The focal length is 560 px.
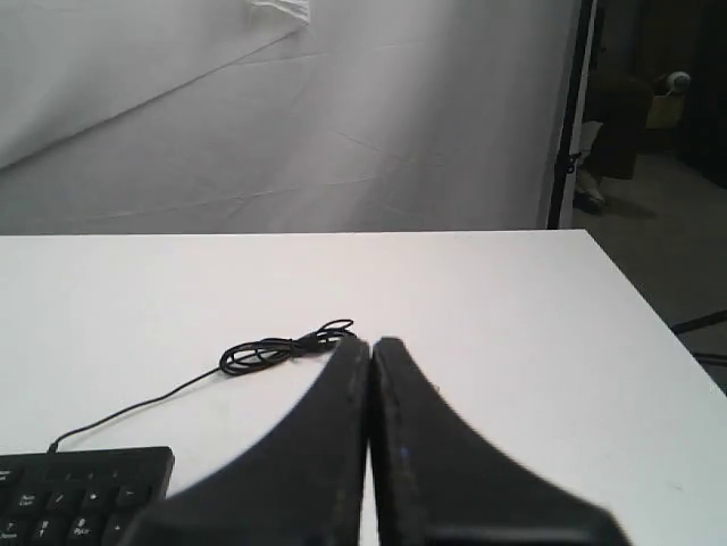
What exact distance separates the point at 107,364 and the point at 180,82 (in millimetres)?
680

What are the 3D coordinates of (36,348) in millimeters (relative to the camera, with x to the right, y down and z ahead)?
(-281, 85, 488)

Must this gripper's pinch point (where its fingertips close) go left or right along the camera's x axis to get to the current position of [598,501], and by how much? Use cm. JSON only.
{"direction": "right", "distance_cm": 14.5}

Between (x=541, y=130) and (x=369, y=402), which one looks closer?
(x=369, y=402)

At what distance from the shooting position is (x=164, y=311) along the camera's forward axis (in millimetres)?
540

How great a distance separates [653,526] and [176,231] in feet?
3.282

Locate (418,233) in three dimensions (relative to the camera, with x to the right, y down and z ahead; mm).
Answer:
(69, -20, 694)

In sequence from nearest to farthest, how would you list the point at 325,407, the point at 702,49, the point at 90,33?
the point at 325,407 → the point at 90,33 → the point at 702,49

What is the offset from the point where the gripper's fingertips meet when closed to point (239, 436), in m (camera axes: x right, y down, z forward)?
(-0.089, 0.098, 0.280)

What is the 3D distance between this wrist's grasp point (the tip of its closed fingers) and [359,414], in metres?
0.037

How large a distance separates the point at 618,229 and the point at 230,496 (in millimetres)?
2463

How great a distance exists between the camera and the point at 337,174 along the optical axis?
3.695 feet

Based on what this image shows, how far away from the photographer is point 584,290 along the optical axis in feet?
1.882

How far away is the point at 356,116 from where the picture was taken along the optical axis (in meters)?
1.078

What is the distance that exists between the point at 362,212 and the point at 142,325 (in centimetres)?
69.6

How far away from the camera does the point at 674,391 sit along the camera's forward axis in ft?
1.445

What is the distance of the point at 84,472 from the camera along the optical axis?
1.130 feet

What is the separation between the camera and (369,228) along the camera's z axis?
1.184 m

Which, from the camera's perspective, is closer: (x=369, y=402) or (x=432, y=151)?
(x=369, y=402)

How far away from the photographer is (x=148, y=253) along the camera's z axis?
0.647 metres

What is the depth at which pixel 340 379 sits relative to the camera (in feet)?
0.310

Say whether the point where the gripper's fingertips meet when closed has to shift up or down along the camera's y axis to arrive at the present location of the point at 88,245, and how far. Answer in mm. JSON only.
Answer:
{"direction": "up", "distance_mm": 39}

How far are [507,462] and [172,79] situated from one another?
1056 mm

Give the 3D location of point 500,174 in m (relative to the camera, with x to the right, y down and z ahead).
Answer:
(0.288, -0.158, 1.174)

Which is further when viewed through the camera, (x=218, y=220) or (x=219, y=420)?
(x=218, y=220)

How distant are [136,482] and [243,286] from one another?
266mm

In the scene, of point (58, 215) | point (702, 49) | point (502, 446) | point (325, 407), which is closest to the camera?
point (325, 407)
